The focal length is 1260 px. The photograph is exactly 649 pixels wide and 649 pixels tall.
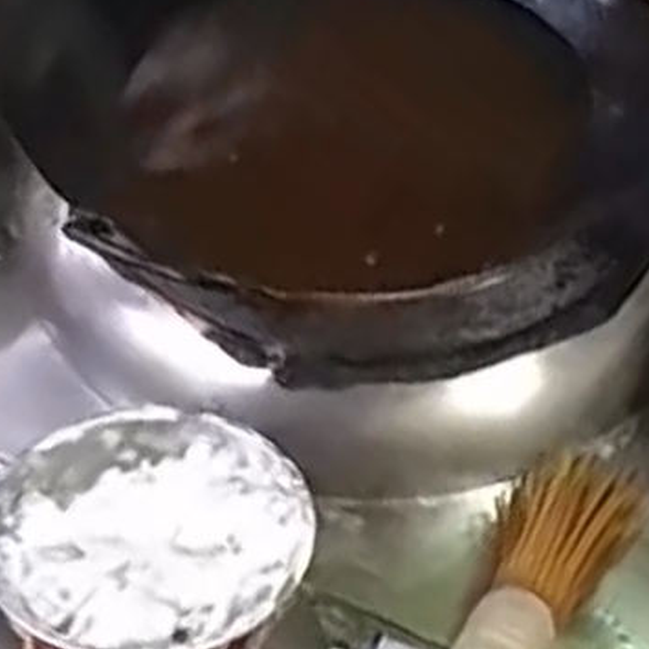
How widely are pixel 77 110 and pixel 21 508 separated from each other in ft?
0.96

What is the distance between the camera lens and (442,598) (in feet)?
2.72

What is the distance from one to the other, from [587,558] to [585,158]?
0.26 metres

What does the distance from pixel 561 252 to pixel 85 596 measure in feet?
1.21

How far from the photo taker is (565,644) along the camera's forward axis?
0.81 m

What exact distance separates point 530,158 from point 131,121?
273 millimetres

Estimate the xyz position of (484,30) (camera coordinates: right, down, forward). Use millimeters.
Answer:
(118, -216, 916)

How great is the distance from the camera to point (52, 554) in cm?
66.8

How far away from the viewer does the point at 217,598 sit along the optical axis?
67.1cm

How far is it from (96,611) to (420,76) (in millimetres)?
448

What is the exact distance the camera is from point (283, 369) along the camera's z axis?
0.83m

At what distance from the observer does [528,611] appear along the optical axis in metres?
0.66

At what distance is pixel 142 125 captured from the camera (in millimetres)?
877

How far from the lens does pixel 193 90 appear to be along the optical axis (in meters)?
0.89

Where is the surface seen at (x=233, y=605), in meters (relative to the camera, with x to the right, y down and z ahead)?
(-0.047, 0.149, 0.671)

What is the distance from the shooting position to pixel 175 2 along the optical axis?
40.23 inches

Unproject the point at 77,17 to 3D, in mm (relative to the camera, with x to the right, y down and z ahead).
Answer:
(-163, -205, 866)

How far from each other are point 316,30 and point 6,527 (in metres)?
0.44
